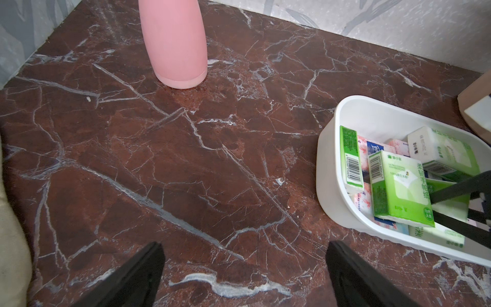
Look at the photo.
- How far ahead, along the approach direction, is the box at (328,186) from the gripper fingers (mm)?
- The box at (328,186): 97 millimetres.
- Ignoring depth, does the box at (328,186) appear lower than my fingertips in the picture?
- No.
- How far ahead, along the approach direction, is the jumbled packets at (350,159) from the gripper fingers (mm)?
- The jumbled packets at (350,159): 113 millimetres.
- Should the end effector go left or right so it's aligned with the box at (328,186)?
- Looks like right.
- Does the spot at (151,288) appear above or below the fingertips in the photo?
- The spot at (151,288) appears below the fingertips in the photo.
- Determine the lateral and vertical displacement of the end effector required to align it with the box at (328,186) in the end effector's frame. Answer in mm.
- It's 96 millimetres to the right and 34 millimetres down.
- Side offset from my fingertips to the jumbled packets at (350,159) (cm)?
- From here, 12.4 centimetres to the right.
